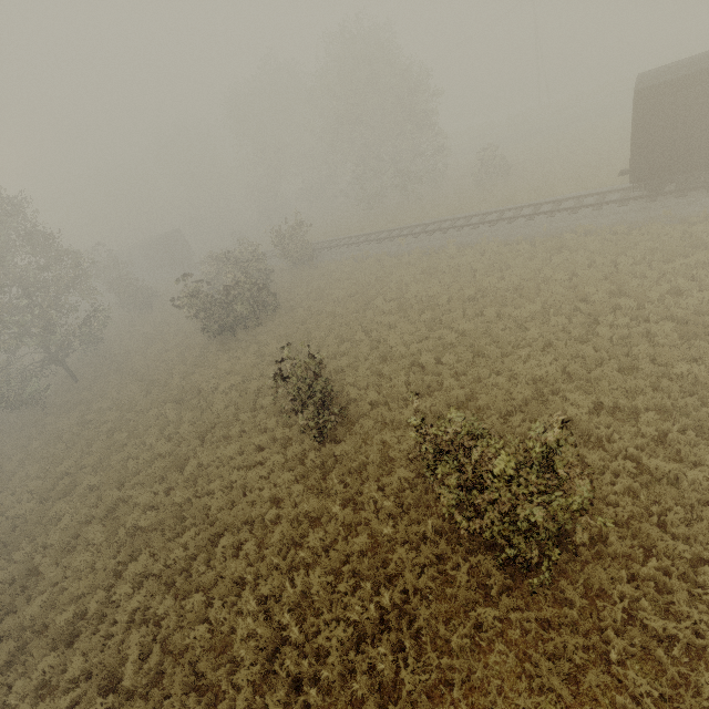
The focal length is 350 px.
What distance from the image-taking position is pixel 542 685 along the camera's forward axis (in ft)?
19.7

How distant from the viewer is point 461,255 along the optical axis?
67.9 feet

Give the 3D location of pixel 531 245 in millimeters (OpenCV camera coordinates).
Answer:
(9260, -5719, 18578)

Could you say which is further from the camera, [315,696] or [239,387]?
[239,387]

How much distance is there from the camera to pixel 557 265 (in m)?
16.1

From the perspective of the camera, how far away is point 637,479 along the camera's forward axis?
7.78 metres

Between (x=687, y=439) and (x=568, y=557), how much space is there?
13.2ft

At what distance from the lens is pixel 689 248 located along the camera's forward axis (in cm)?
1320

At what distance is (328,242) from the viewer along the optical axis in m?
31.8

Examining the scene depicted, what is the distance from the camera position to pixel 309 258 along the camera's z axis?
29016 mm

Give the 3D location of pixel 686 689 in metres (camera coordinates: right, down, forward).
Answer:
(5.08, 5.13, 5.43)

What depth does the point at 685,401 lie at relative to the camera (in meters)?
8.62

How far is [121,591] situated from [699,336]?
17770 millimetres

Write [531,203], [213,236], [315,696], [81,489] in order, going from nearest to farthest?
[315,696], [81,489], [531,203], [213,236]

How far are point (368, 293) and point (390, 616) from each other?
641 inches

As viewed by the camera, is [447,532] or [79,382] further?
[79,382]

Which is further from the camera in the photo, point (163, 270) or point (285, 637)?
point (163, 270)

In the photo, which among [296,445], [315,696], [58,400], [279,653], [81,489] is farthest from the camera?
[58,400]

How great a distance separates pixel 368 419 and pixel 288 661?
22.1 feet
